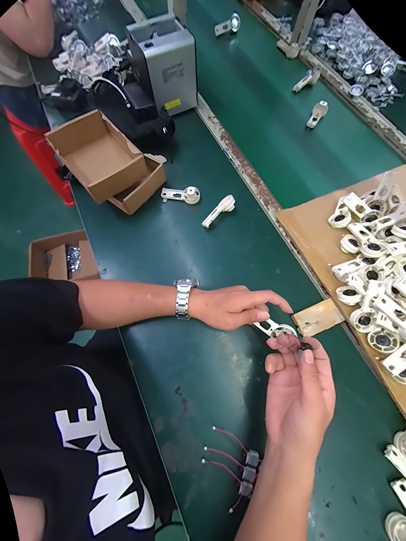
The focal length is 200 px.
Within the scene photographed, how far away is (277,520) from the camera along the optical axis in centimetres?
23.4

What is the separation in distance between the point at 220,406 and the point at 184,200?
0.440m

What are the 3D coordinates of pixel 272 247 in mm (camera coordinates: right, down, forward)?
(156, -52, 448)

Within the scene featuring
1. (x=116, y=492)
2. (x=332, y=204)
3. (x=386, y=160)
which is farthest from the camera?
(x=386, y=160)

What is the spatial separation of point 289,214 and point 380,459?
472 mm

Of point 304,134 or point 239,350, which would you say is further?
point 304,134

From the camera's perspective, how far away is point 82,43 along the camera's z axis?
0.694 m

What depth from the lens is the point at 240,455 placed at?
0.328m

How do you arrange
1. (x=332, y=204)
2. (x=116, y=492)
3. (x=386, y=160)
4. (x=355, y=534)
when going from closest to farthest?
(x=116, y=492) < (x=355, y=534) < (x=332, y=204) < (x=386, y=160)

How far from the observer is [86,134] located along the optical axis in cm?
48.3

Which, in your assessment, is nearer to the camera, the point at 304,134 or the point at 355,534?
the point at 355,534

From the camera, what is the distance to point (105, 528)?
0.200 metres

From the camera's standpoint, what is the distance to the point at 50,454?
0.597ft

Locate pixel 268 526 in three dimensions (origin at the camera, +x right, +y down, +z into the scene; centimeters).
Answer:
(7.8, 30.4, 23.7)

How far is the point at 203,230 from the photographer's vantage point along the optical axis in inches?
18.21

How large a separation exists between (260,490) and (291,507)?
42 millimetres

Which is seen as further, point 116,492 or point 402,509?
point 402,509

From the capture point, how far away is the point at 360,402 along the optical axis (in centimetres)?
34.8

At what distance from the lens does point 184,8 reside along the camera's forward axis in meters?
0.497

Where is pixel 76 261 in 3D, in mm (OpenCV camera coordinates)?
(-747, -56, 1179)

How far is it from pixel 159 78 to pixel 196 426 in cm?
76.9

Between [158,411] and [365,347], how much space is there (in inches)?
15.27

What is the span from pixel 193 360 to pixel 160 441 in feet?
0.452
